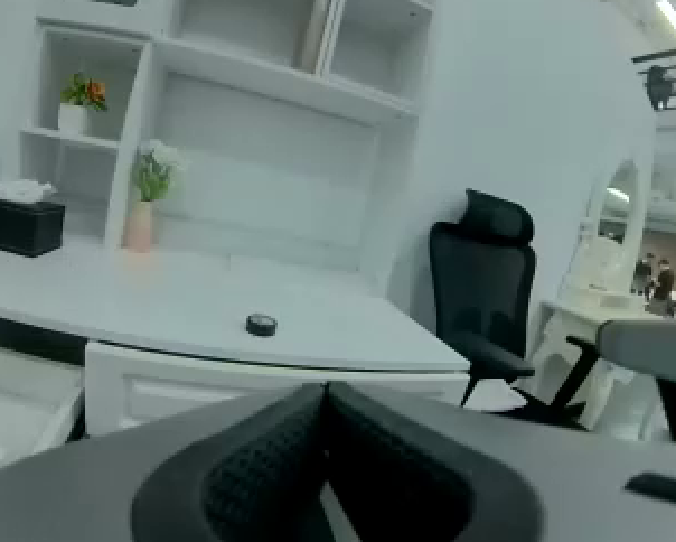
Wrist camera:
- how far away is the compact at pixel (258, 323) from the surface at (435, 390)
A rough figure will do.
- 31 centimetres
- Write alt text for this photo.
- A gripper's dark jaws point toward a white desk with shelves, flowers and a small round black object, with a black office chair to the right.
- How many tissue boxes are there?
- One tissue box.
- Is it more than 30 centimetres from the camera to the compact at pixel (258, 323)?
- yes
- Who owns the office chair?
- The photo doesn't show who owns the chair, so I can't tell.
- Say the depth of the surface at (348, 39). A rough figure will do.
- Roughly 92 centimetres from the viewpoint.
